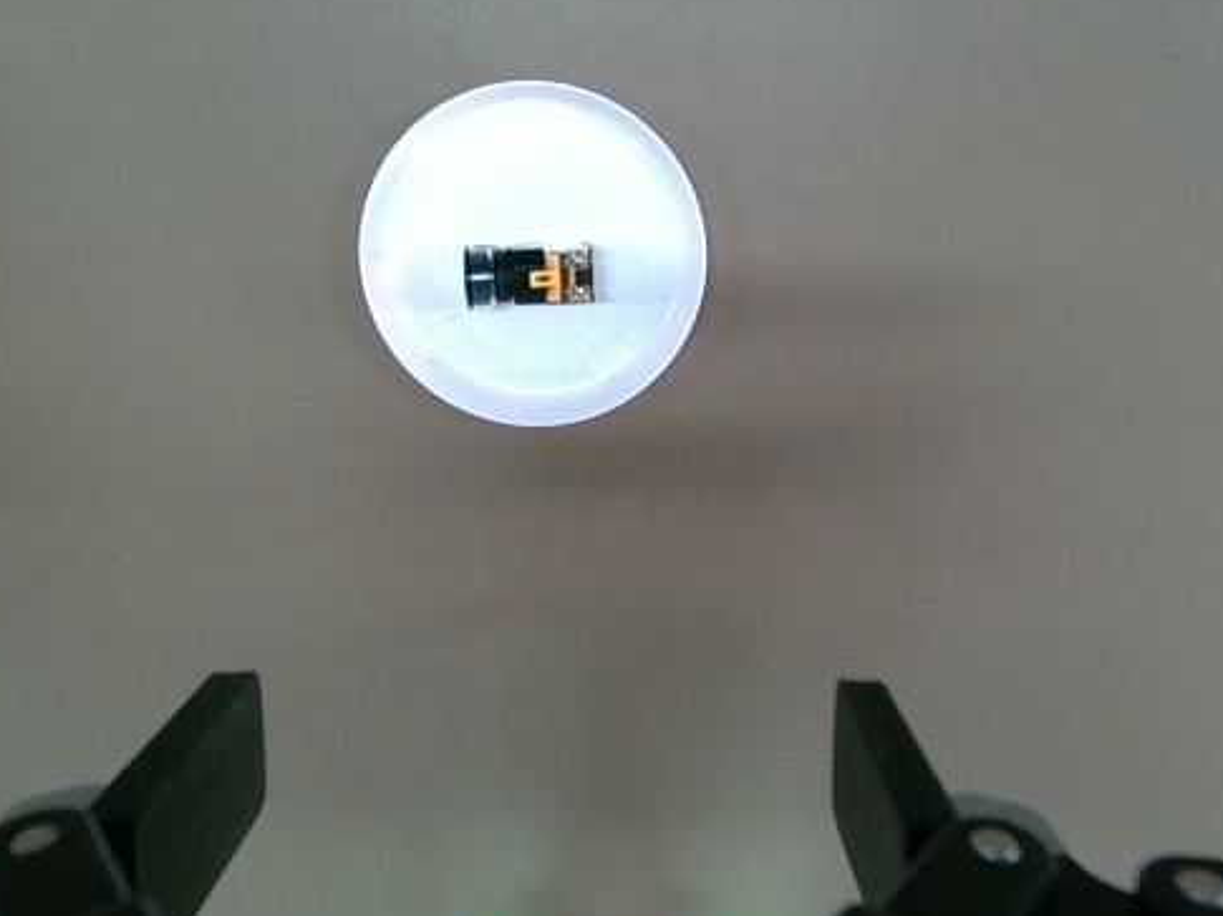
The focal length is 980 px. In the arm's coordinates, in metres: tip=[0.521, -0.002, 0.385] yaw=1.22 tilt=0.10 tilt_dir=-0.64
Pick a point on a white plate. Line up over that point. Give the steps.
White plate: at (518, 162)
Spot straight below the gripper: (615, 309)
Gap right in the image ≈ -0.051 m
Gap up in the image ≈ 0.081 m
Image right, in the arm's axes = (cos(yaw), sin(yaw)) = (cos(1.22), sin(1.22)) = (0.344, 0.939)
Image up, in the arm's axes = (-sin(yaw), cos(yaw)) = (-0.939, 0.344)
Move = gap right · image right + gap up · image up = -0.051 · (0.344, 0.939) + 0.081 · (-0.939, 0.344) = (-0.094, -0.020) m
New position = tip + move = (0.521, -0.002) + (-0.094, -0.020) = (0.427, -0.022) m
Distance to move = √((-0.094)² + (-0.020)²) = 0.096 m
Lined up before the move (within 0.02 m)? 0.096 ≥ 0.02, so no
